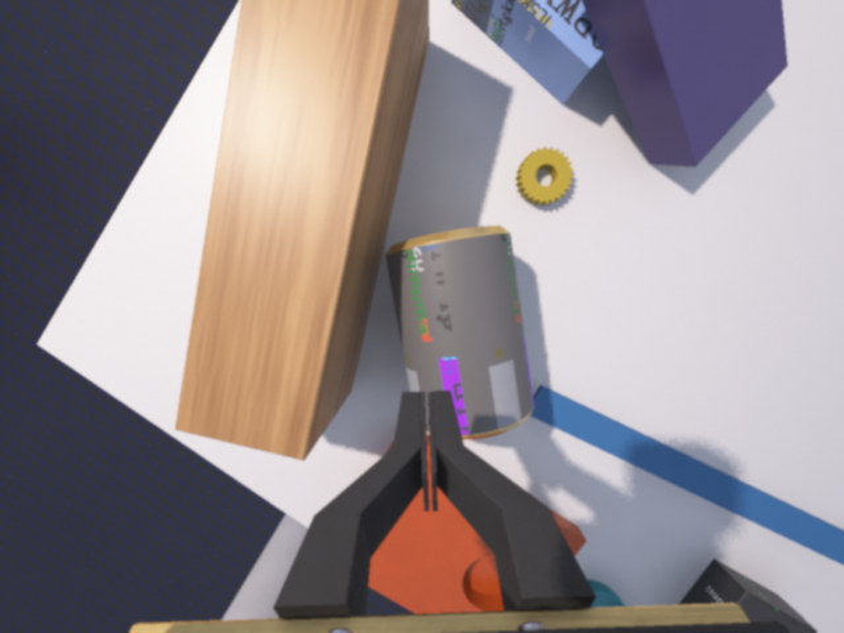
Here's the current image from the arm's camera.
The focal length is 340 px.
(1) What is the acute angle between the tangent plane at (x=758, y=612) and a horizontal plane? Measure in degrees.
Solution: 0°.
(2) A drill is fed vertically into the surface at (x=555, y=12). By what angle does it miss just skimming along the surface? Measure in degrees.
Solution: 90°.
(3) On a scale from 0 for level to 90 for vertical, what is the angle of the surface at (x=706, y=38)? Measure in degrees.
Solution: 30°.
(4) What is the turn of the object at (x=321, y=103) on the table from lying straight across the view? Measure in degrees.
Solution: 77°.
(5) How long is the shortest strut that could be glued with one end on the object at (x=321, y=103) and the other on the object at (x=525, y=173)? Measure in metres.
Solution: 0.077 meters.
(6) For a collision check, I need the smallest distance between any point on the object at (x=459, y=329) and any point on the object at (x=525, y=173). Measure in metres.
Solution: 0.036 meters.
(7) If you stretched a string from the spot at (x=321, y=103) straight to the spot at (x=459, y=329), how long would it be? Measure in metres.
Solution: 0.115 meters.
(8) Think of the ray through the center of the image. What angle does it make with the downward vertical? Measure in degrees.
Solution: 7°.
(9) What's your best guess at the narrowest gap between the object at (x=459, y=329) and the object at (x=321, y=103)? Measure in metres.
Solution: 0.008 meters.
